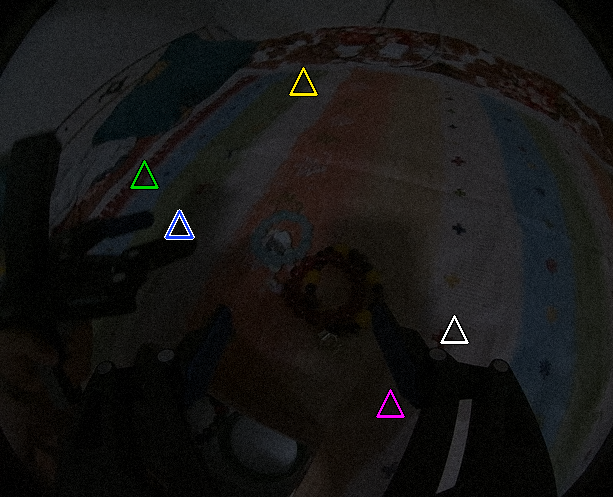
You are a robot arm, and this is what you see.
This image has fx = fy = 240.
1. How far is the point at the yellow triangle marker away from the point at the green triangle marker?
around 42.2 cm
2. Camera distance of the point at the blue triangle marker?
around 28.4 cm
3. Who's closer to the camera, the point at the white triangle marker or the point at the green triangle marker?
the point at the white triangle marker
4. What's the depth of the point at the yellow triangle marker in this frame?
around 46.0 cm
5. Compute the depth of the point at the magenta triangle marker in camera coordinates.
around 14.3 cm
